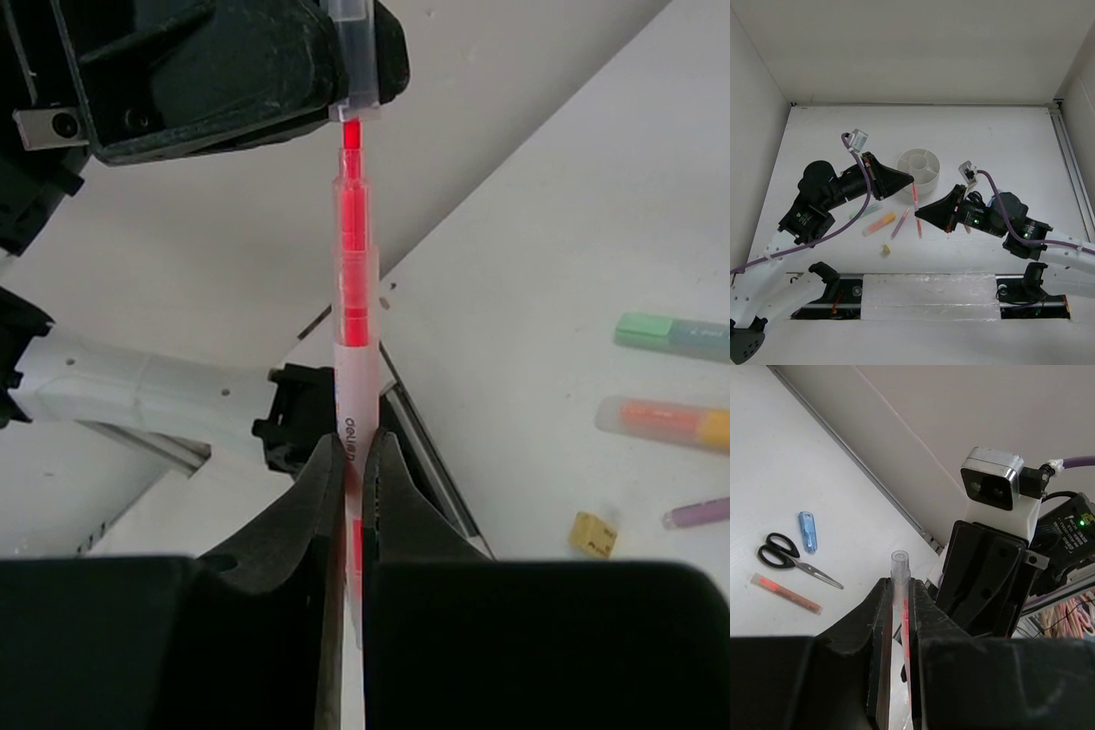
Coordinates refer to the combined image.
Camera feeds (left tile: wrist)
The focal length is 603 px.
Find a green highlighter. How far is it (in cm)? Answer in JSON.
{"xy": [702, 339], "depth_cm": 40.3}
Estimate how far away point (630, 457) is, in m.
0.406
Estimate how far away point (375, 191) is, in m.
0.698
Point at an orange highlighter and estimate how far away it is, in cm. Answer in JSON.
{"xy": [689, 427], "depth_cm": 37.5}
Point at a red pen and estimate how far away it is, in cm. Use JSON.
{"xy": [350, 289], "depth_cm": 12.4}
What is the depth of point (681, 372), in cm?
41.2
